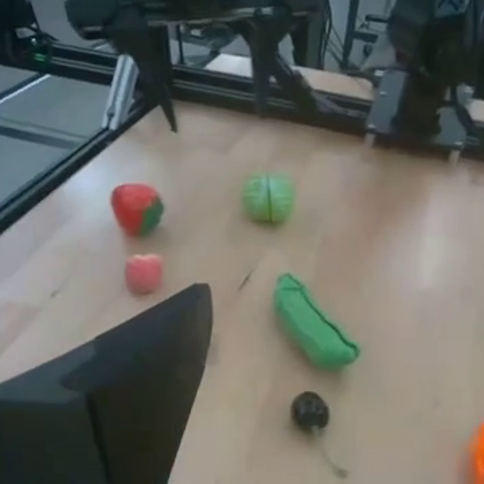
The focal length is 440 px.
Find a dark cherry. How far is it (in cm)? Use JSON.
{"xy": [311, 414], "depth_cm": 27.2}
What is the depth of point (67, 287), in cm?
35.7
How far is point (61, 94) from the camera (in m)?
2.390
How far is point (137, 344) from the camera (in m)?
0.071
